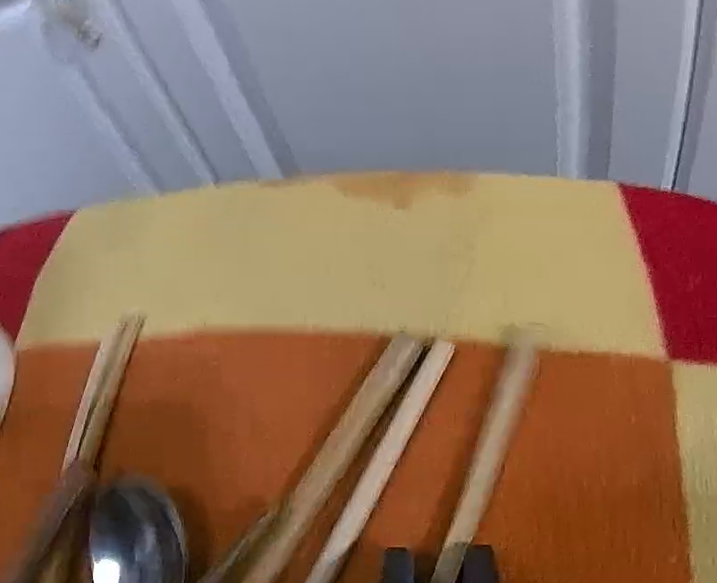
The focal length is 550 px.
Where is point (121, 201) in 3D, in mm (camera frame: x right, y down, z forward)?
(-119, -50, 260)

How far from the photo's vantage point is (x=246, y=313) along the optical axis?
7.14 inches

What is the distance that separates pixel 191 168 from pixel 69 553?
0.476 metres

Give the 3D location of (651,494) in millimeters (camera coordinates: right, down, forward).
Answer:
(69, 45, 110)

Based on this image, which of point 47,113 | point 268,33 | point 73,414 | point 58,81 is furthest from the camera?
point 47,113

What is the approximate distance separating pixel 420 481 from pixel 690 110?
0.381m

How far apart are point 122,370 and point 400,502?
11.3 centimetres

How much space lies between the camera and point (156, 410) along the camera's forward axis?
0.551ft

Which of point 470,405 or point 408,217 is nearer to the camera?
point 470,405

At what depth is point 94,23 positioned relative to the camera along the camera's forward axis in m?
0.417

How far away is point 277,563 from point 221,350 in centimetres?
7.5

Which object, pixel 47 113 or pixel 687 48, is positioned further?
pixel 47 113

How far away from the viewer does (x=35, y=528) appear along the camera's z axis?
0.467 ft

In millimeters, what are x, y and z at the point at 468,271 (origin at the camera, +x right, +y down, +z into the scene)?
(33, -7, 165)

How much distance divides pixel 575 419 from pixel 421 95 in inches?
14.09

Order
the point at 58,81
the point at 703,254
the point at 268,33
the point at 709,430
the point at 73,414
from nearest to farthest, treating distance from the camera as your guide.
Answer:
the point at 709,430 < the point at 703,254 < the point at 73,414 < the point at 268,33 < the point at 58,81

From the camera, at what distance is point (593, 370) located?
0.439ft

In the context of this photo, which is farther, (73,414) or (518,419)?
(73,414)

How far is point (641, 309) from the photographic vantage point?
14.1cm

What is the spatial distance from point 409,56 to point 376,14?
4.4 cm

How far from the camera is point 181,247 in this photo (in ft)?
0.709

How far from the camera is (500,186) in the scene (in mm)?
184

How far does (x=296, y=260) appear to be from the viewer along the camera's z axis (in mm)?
189
